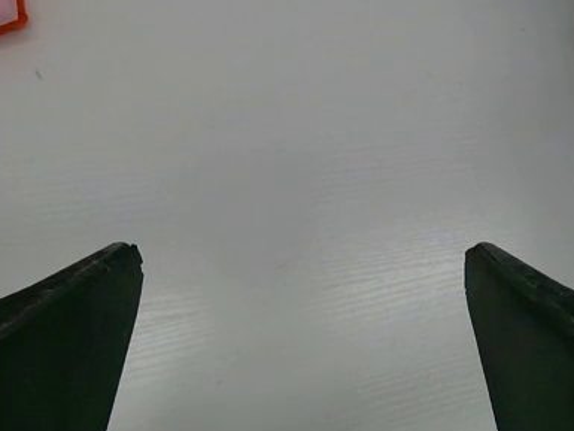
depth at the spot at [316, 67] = 16 inches
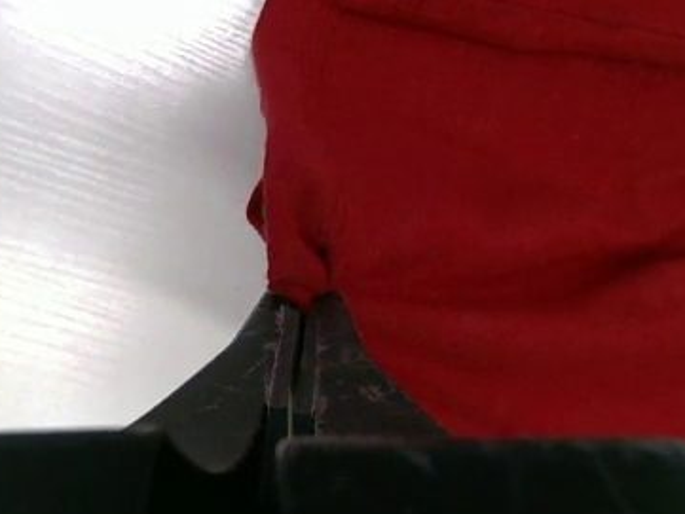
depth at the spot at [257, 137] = 10 inches
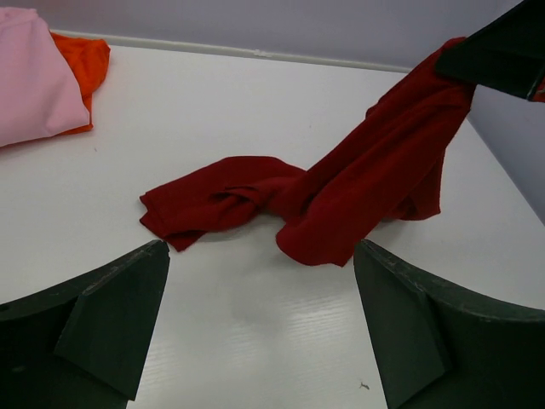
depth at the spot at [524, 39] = 8 inches
